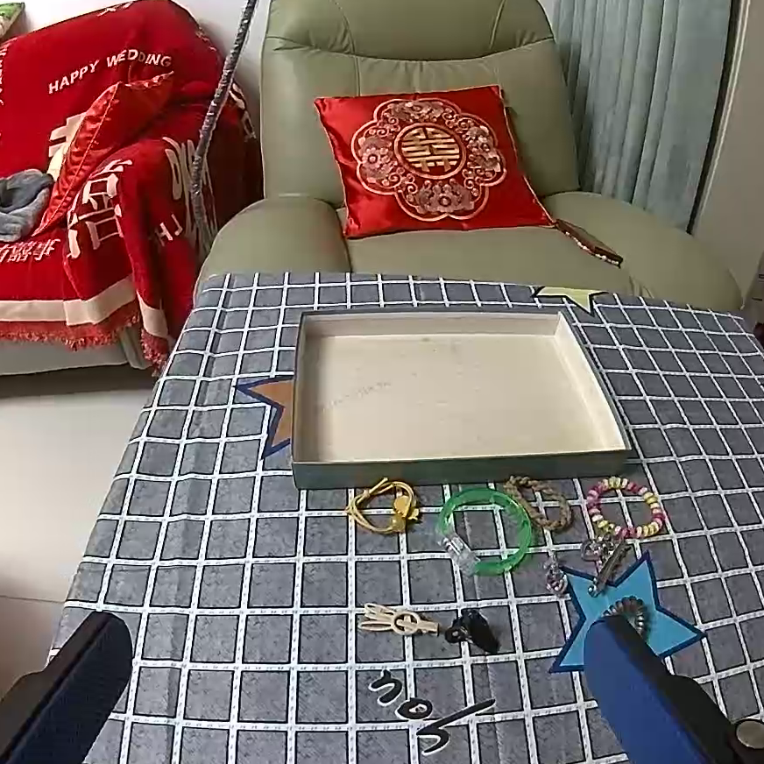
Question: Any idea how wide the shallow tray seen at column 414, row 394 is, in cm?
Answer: About 30.4 centimetres.

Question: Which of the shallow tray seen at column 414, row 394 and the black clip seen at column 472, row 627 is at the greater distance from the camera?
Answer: Farther: the shallow tray

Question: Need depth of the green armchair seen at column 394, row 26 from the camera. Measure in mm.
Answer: It's about 962 millimetres away.

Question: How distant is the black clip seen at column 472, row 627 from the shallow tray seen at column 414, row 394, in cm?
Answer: It comes to 24.6 centimetres.

